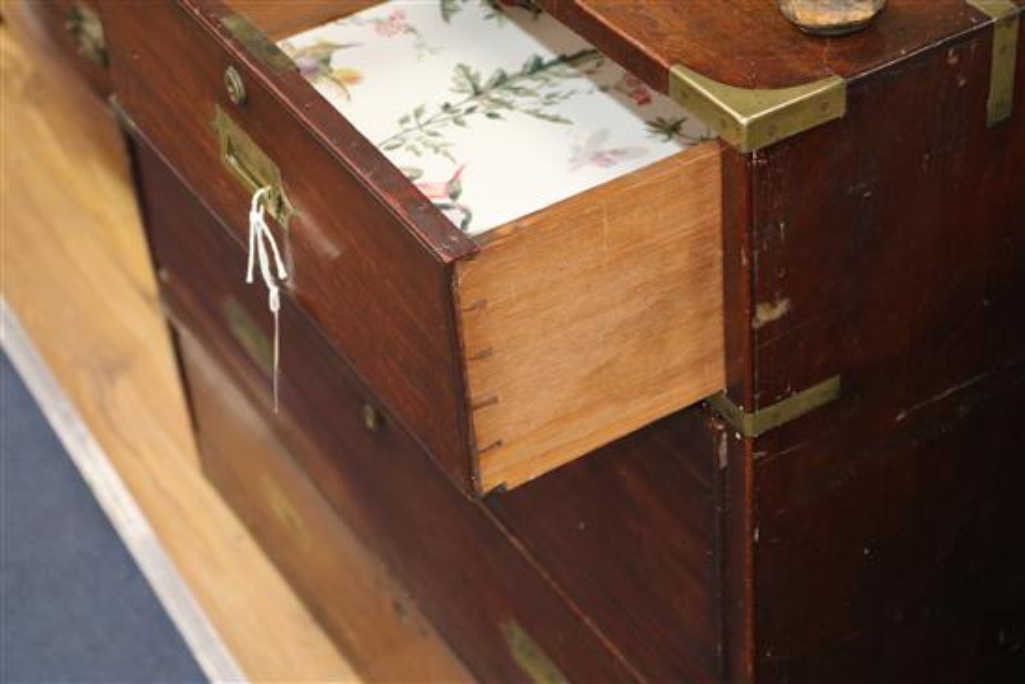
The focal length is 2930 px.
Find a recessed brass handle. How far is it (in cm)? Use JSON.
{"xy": [250, 164], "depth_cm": 164.9}
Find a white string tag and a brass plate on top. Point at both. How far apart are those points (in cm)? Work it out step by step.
White string tag: at (265, 271), depth ≈ 163.1 cm
Brass plate on top: at (757, 107), depth ≈ 142.3 cm
Offset across the image ≈ 26.7 cm
Depth offset = 163.1 - 142.3 = 20.8 cm
Total distance = √(offset across the image² + depth offset²) = √(26.7² + 20.8²) = 33.8 cm
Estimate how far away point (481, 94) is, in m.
1.679
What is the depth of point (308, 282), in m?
1.638
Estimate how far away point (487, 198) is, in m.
1.569
